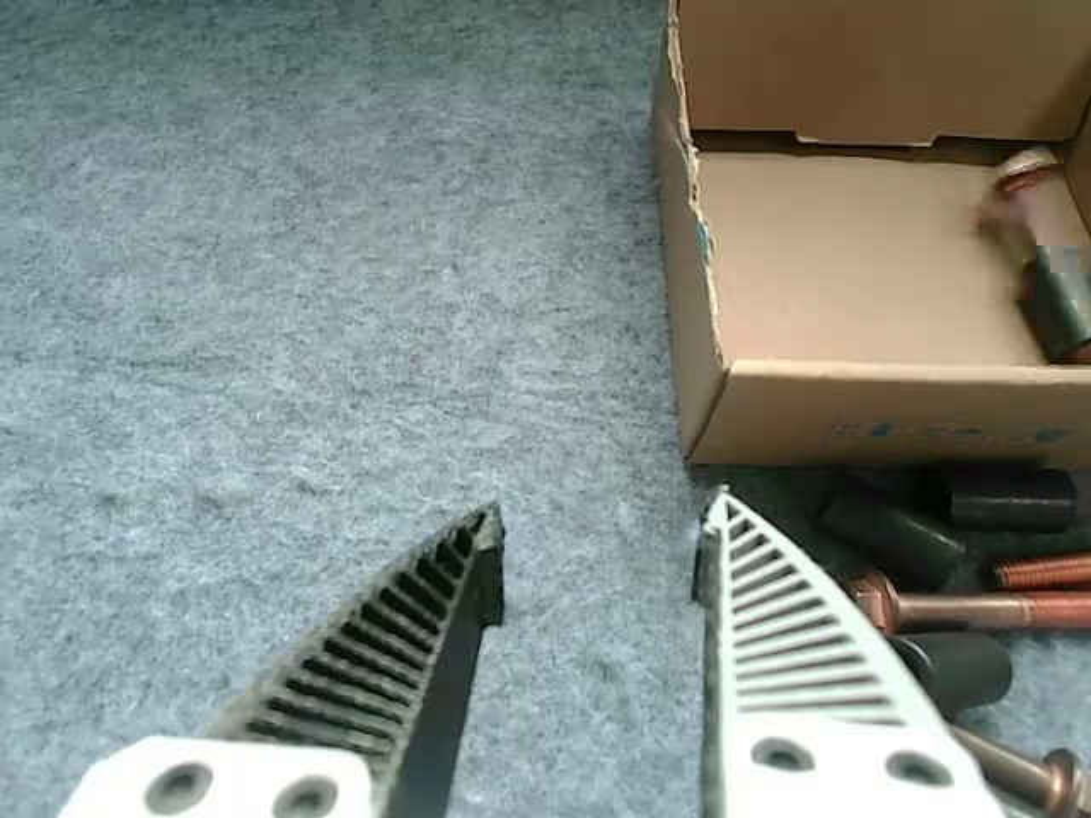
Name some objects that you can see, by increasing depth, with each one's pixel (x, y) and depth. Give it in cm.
copper bolt: [1057, 784]; 16.9 cm
black cylinder: [958, 672]; 17.0 cm
copper bolt: [892, 612]; 18.6 cm
black cylinder: [902, 542]; 19.7 cm
copper bolt: [1071, 571]; 19.9 cm
black cylinder: [979, 496]; 20.2 cm
black cylinder: [1056, 297]; 23.4 cm
cardboard box: [825, 166]; 27.8 cm

